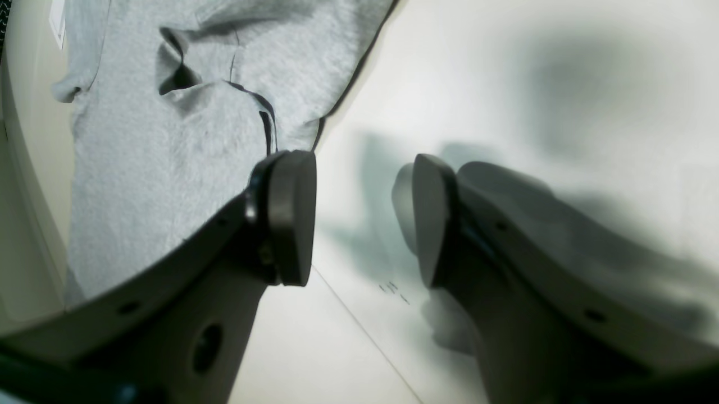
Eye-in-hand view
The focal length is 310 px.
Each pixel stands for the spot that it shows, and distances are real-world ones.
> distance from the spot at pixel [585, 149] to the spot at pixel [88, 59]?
Approximately 47.7 cm
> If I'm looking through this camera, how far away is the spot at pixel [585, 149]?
Approximately 11.1 cm
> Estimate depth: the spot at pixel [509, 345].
Approximately 6.5 cm
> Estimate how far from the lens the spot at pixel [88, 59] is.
Approximately 34.5 cm
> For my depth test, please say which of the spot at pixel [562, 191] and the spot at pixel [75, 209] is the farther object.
The spot at pixel [75, 209]
